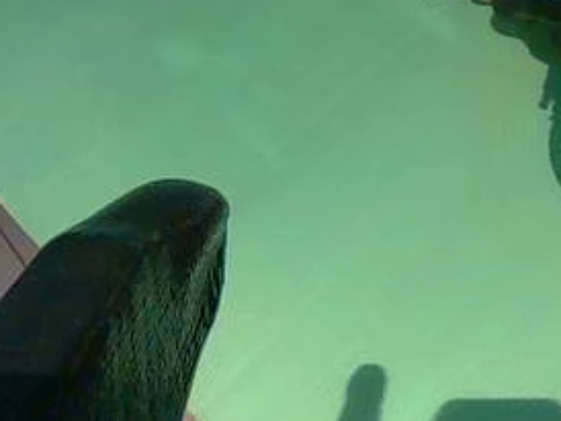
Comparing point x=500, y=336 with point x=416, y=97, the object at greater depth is point x=416, y=97.
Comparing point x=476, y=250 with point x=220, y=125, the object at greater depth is point x=220, y=125.
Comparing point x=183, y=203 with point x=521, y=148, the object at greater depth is point x=521, y=148.
